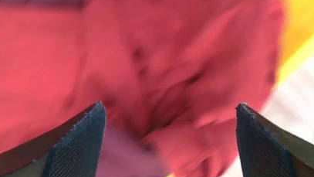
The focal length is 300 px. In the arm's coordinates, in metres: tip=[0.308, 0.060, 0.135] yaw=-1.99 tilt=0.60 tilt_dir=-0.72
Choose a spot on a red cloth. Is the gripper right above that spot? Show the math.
Red cloth: at (174, 39)
Going straight down, the gripper lands at: (151, 73)
Gap right in the image ≈ 0.016 m
Gap up in the image ≈ 0.025 m
Image right, in the arm's axes = (cos(yaw), sin(yaw)) = (cos(-1.99), sin(-1.99)) = (-0.407, -0.913)
Image up, in the arm's axes = (-sin(yaw), cos(yaw)) = (0.913, -0.407)
Move = gap right × image right + gap up × image up = 0.016 × (-0.407, -0.913) + 0.025 × (0.913, -0.407) = (0.016, -0.025) m
New position = tip + move = (0.308, 0.060) + (0.016, -0.025) = (0.324, 0.035) m
Length of the move = √(0.016² + (-0.025)²) = 0.030 m
Lined up (within 0.02 m)? 0.030 ≥ 0.02, so no
